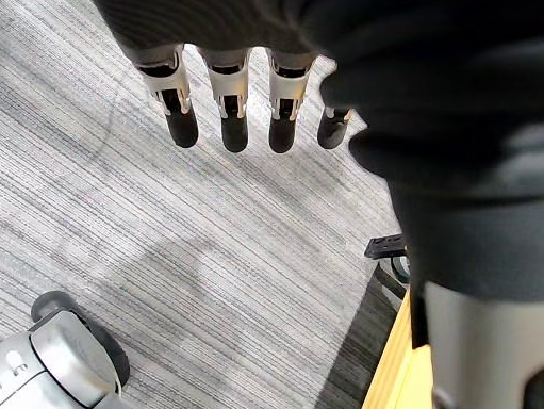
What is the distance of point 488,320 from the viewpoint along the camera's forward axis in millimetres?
54

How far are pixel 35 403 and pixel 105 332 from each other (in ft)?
1.091

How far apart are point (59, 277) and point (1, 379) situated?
327 mm

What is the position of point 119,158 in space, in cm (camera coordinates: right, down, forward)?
(-26.6, -8.1, 55.5)

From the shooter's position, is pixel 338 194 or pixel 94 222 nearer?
pixel 94 222

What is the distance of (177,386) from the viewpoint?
1.763 ft

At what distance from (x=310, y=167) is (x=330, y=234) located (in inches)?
6.15

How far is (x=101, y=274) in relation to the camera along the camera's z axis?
51.6 centimetres

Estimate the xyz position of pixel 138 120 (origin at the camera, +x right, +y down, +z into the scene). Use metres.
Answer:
(-0.243, -0.152, 0.578)

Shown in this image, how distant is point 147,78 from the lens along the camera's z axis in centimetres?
12.4

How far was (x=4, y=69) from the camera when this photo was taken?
504 millimetres

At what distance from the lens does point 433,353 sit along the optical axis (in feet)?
0.212

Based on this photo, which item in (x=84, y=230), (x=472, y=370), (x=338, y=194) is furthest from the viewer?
(x=338, y=194)

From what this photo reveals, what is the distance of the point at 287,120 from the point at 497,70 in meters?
0.129

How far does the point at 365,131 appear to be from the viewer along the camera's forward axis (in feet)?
0.200

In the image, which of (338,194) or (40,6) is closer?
(40,6)

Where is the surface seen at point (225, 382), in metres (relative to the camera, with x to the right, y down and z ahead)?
(-0.082, 0.311, 0.570)

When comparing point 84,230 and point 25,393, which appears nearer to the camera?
point 25,393

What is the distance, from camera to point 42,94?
52.0 centimetres

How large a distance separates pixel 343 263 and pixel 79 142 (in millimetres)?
566

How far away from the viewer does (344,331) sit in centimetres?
68.6

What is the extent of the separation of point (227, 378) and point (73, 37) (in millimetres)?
658

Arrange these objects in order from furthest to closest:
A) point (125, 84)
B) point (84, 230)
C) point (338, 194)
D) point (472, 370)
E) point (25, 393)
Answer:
point (338, 194)
point (125, 84)
point (84, 230)
point (25, 393)
point (472, 370)
